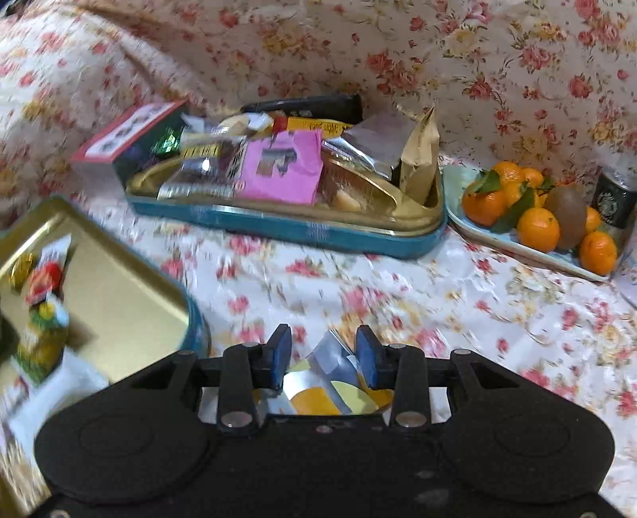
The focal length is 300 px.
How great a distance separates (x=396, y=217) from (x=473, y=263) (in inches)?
2.68

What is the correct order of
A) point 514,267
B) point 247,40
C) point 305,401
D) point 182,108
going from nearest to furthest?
point 305,401 → point 514,267 → point 247,40 → point 182,108

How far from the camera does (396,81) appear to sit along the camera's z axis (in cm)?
27.3

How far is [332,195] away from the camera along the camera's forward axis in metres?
0.228

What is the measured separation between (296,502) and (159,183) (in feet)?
0.909

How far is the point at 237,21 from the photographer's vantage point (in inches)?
9.48

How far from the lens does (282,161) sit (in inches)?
8.98

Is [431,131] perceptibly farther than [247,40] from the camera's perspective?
No

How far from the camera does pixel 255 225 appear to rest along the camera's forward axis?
21.9cm

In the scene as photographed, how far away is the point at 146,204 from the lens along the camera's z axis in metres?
0.232

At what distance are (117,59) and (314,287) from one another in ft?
1.383

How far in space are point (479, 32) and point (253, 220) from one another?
27.1cm

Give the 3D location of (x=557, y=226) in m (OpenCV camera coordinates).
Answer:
(0.195, -0.030, 0.194)

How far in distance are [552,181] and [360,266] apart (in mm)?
272

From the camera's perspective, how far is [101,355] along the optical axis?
0.150 metres

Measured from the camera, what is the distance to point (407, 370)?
7.6 centimetres

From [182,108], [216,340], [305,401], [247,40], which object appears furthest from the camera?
[182,108]

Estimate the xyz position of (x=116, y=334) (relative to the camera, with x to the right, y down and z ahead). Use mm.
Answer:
(-144, 50, 162)

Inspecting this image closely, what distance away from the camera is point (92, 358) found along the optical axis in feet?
0.484

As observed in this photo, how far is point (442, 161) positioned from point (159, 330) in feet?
1.097

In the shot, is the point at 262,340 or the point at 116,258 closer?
the point at 262,340

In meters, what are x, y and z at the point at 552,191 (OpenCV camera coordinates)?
(0.211, -0.066, 0.213)

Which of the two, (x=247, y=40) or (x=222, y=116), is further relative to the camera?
(x=222, y=116)
